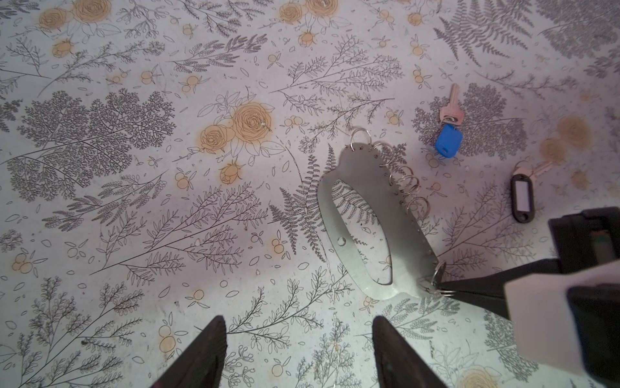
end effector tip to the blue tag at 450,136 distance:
9 inches
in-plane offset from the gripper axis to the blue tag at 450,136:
right 6 inches, up 2 inches
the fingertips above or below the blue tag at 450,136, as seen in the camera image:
below
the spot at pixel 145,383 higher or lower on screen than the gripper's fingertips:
lower
